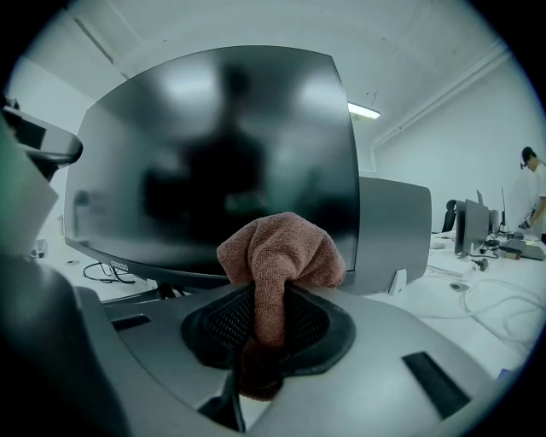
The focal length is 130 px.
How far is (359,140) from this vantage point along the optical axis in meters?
2.687

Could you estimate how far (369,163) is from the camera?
8.815 feet

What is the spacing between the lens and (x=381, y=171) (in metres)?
2.527

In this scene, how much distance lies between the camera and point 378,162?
2594 mm

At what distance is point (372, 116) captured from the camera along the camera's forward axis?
1.640 metres

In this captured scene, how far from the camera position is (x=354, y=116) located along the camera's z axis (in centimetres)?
191.4

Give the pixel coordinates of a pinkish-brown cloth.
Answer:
(281, 255)

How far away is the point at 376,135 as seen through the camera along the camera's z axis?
2444 millimetres
